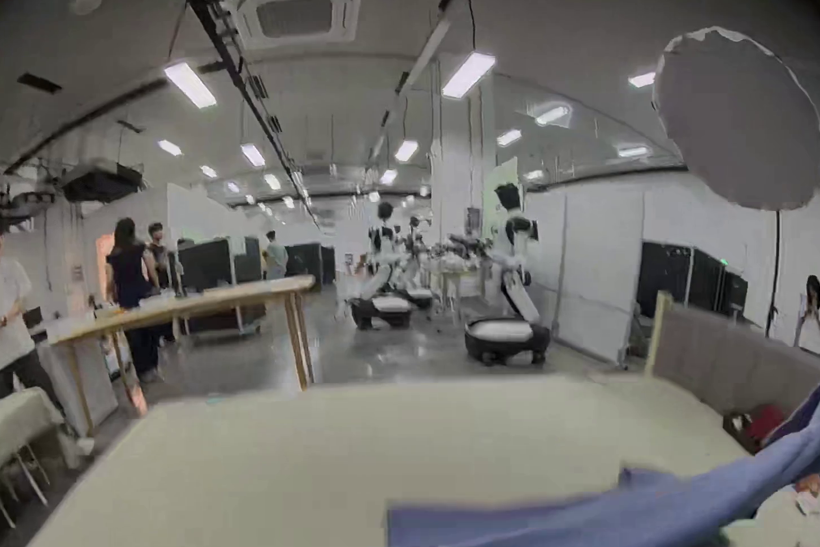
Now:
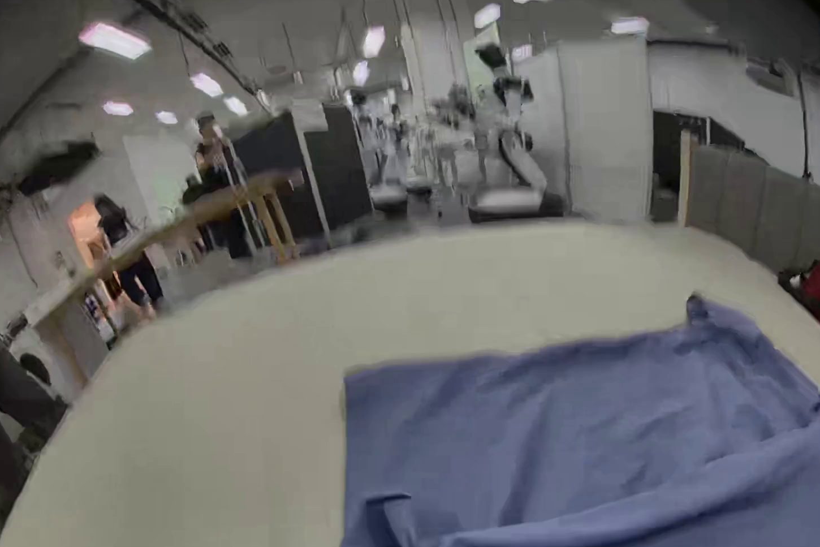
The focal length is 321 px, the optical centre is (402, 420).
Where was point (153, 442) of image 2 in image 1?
[213, 534]
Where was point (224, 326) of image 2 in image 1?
[264, 436]
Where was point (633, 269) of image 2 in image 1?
[596, 434]
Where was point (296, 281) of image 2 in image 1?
[325, 408]
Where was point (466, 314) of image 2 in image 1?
[466, 476]
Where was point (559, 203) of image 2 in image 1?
[546, 334]
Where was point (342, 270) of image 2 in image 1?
[366, 407]
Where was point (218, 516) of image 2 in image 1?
out of view
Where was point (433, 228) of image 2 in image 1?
[430, 345]
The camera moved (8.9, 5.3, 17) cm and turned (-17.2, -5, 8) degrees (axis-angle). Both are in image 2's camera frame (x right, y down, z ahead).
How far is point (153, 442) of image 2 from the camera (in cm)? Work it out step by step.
Match in image 1: (213, 534)
Lens distortion: too large to triangulate
Depth ≈ 35.8 cm
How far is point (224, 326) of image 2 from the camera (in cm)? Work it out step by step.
Match in image 1: (264, 436)
Lens distortion: too large to triangulate
Depth ≈ 58.8 cm
